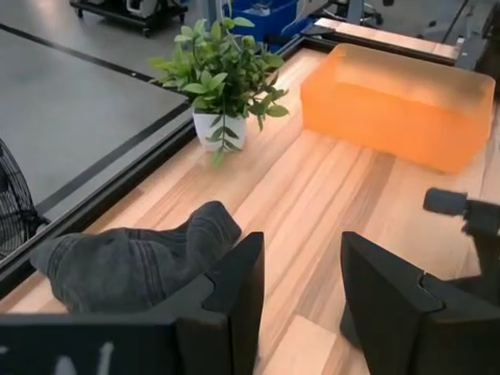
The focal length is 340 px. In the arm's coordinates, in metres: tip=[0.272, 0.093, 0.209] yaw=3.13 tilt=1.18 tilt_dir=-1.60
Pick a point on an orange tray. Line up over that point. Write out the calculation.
Orange tray: at (406, 105)
Going straight down, the gripper lands: below the picture
Error right in the picture ≈ 0.159 m
Error up in the picture ≈ 0.312 m
Picture right, in the arm's axes = (cos(yaw), sin(yaw)) = (cos(3.13), sin(3.13)) = (-1.000, 0.012)
Picture up, in the arm's axes = (-sin(yaw), cos(yaw)) = (-0.012, -1.000)
Move = error right · picture right + error up · picture up = 0.159 · (-1.000, 0.012) + 0.312 · (-0.012, -1.000) = (-0.163, -0.310) m
Goal = tip + move = (0.272, 0.093) + (-0.163, -0.310) = (0.109, -0.217) m
Distance to move = √((-0.163)² + (-0.310)²) = 0.350 m
Lined up to begin with (within 0.02 m)? 0.350 ≥ 0.02, so no
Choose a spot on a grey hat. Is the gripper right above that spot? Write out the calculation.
Grey hat: at (117, 270)
Going straight down, the gripper lands: below the picture
Error right in the picture ≈ -0.134 m
Error up in the picture ≈ 0.093 m
Picture right, in the arm's axes = (cos(yaw), sin(yaw)) = (cos(3.13), sin(3.13)) = (-1.000, 0.012)
Picture up, in the arm's axes = (-sin(yaw), cos(yaw)) = (-0.012, -1.000)
Move = error right · picture right + error up · picture up = -0.134 · (-1.000, 0.012) + 0.093 · (-0.012, -1.000) = (0.133, -0.095) m
Goal = tip + move = (0.272, 0.093) + (0.133, -0.095) = (0.405, -0.002) m
Distance to move = √(0.133² + (-0.095)²) = 0.163 m
Lined up (within 0.02 m)? 0.163 ≥ 0.02, so no
